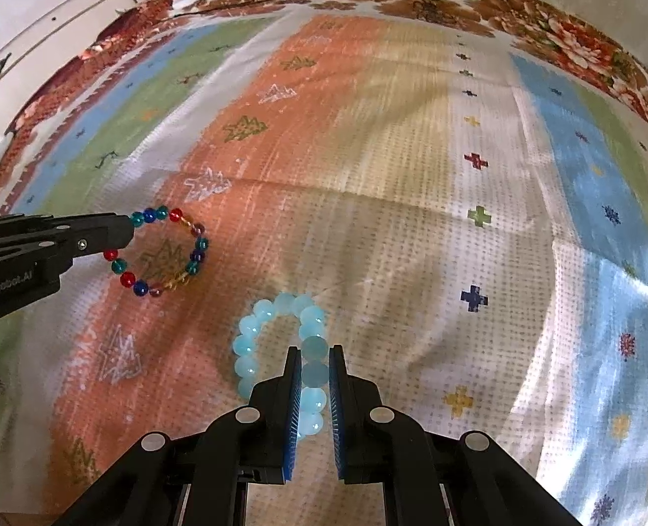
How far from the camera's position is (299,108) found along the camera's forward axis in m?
0.249

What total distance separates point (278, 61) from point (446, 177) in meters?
0.252

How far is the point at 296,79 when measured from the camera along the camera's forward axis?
10.96 inches

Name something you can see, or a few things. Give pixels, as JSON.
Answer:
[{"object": "multicoloured bracelet", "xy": [172, 253]}]

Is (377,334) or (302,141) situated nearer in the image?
(377,334)

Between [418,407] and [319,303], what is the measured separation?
0.074 m

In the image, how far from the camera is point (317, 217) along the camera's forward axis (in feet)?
0.613

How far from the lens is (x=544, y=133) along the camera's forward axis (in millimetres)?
224

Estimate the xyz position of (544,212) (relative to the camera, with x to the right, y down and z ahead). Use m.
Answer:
(0.157, -0.039, 0.175)

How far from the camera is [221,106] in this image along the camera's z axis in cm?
26.4

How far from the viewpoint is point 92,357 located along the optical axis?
0.485ft

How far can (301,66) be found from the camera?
0.962 feet

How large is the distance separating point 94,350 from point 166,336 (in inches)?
2.31

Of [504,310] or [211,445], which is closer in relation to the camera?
[211,445]

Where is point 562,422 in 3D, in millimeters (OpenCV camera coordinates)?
(133, 84, 112)

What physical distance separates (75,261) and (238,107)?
7.89 inches

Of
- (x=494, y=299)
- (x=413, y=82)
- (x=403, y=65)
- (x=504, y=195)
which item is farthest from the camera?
(x=403, y=65)

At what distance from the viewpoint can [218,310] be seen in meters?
0.162
